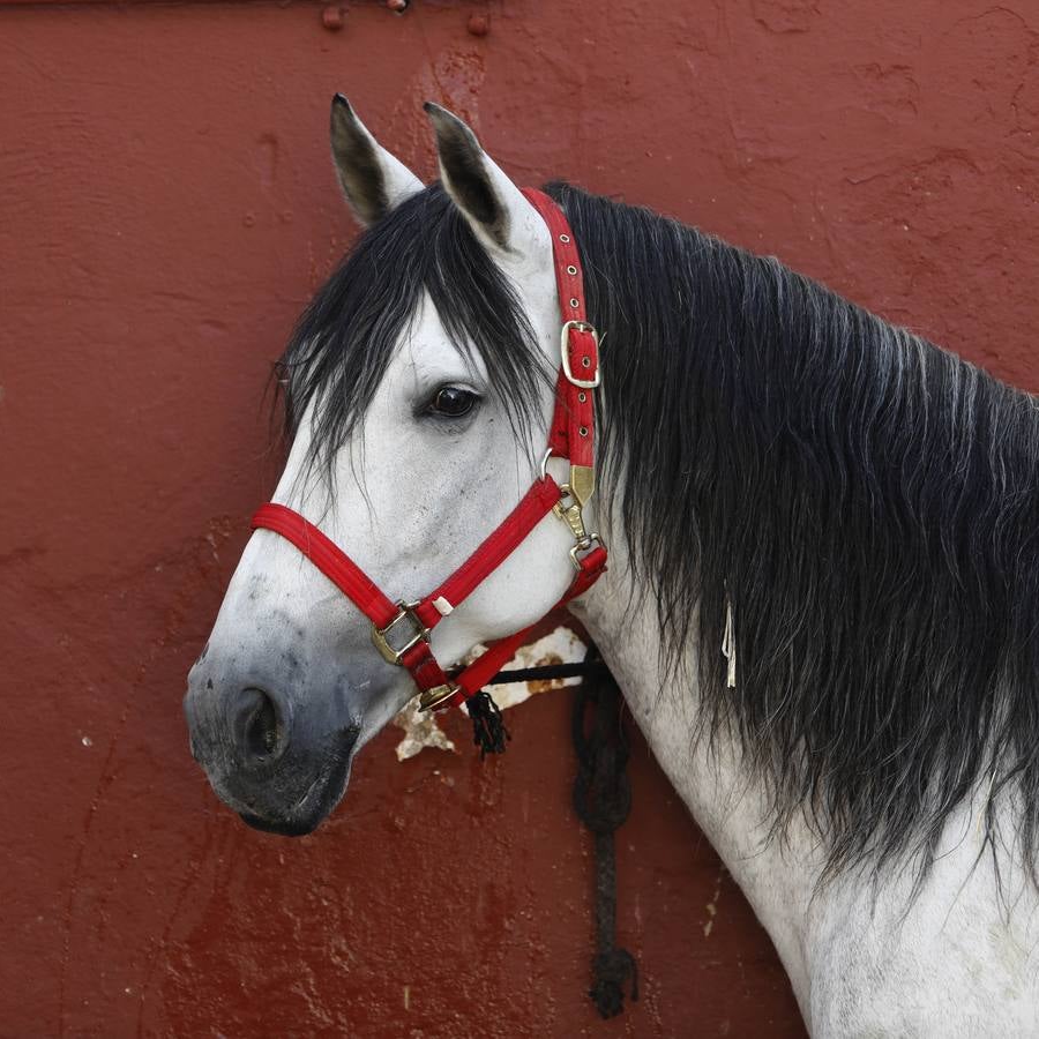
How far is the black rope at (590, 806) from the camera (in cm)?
436.6
